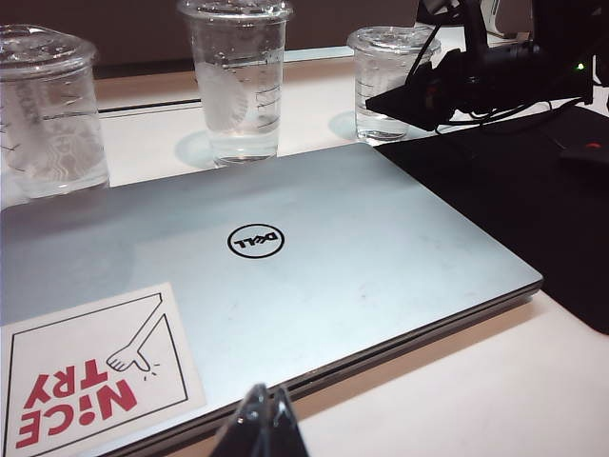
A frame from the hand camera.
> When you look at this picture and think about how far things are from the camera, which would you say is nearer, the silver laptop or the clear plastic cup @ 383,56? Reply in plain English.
The silver laptop.
